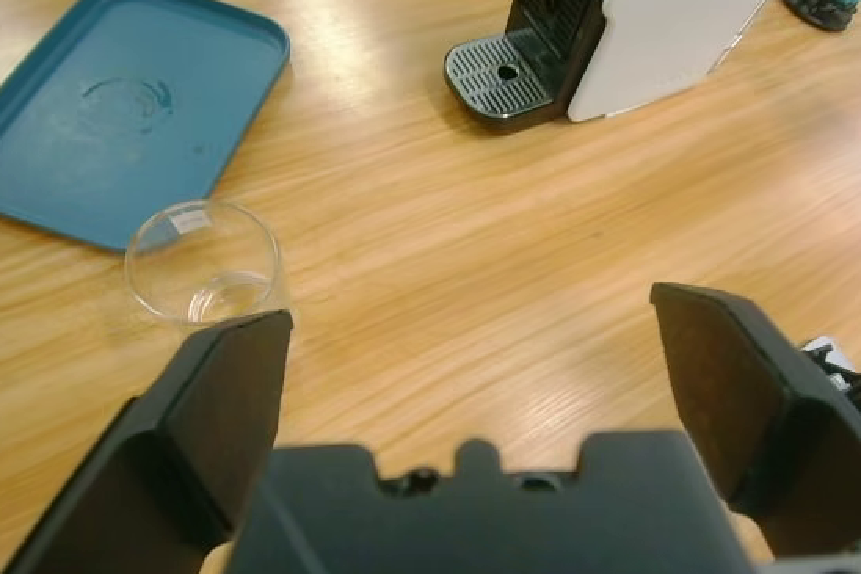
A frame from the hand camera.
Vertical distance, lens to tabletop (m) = 0.317
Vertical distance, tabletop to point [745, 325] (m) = 0.249
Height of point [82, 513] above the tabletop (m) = 0.245
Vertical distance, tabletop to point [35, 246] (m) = 0.000
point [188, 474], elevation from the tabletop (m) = 0.231
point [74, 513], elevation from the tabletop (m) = 0.245
